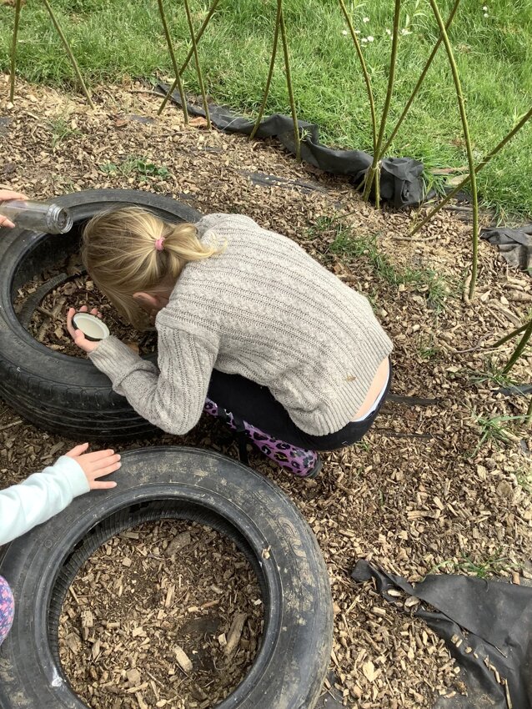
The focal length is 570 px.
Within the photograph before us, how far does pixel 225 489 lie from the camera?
7.62 feet

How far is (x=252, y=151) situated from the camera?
13.5ft

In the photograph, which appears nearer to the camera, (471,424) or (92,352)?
(92,352)

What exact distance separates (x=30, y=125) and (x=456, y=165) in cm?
309

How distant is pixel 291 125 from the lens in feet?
13.7

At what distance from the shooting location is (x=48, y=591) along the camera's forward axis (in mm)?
2100

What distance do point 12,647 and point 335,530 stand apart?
1370 millimetres

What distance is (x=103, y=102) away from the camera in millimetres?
4246

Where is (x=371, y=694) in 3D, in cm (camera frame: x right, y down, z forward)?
(42, 135, 224)

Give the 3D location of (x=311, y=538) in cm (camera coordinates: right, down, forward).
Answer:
(18, 74, 227)

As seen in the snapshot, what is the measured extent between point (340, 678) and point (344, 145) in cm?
352

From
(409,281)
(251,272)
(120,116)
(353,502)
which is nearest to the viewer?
(251,272)

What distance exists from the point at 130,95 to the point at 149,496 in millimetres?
3350

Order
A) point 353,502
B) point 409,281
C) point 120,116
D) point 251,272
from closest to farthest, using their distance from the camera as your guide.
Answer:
point 251,272 → point 353,502 → point 409,281 → point 120,116

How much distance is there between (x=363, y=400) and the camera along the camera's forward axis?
2285 millimetres

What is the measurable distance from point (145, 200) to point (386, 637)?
244 centimetres

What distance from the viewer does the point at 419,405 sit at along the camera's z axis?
9.86ft

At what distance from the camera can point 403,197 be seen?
152 inches

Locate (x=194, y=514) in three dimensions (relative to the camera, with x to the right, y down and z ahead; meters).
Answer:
(-0.31, 0.70, 2.50)

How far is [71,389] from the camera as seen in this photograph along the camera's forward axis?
2.44m

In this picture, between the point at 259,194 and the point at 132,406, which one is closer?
the point at 132,406

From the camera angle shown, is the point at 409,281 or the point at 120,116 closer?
the point at 409,281

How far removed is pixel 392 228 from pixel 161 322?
7.36 feet
